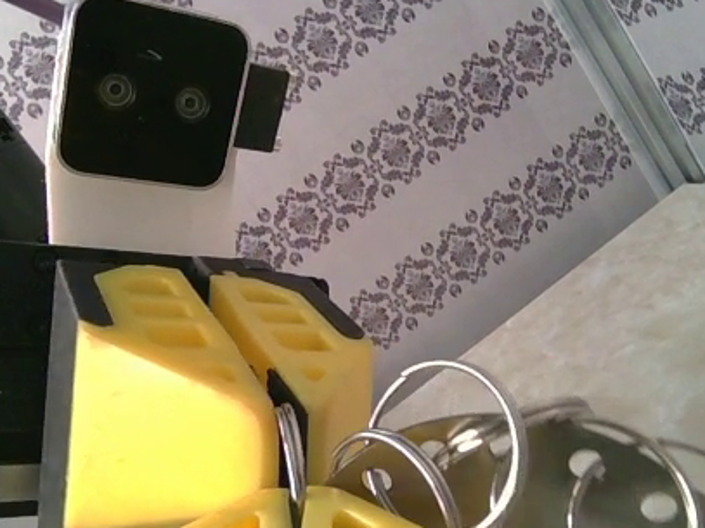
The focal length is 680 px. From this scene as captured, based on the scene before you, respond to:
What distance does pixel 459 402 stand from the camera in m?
0.63

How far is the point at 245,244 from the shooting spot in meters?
0.70

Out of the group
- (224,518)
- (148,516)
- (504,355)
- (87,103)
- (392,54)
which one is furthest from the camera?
(392,54)

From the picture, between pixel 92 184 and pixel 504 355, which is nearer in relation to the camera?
pixel 92 184

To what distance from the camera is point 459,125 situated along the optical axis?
28.90 inches

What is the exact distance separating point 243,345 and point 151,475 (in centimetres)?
3.1

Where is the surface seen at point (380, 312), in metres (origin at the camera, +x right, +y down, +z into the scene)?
(0.029, 0.052, 0.739)

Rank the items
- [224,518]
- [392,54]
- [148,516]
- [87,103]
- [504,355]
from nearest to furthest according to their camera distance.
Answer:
[224,518] < [148,516] < [87,103] < [504,355] < [392,54]

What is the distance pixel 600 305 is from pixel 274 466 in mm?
582

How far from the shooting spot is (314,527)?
0.256ft

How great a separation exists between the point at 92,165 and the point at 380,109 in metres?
0.58

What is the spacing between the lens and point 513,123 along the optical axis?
29.42 inches

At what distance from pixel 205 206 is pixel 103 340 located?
7.5cm

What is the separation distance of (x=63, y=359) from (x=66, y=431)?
0.01 meters

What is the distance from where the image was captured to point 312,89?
2.274 feet

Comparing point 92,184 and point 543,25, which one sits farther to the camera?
point 543,25

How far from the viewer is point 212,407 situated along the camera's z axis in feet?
0.32

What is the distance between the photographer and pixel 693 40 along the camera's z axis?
0.66 metres

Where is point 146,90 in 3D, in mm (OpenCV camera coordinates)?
(-49, -41, 158)

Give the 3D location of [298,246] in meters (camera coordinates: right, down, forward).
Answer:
(-0.057, -0.018, 0.709)

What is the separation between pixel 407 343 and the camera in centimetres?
74.9

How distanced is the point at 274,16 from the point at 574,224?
394mm

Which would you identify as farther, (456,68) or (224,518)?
(456,68)
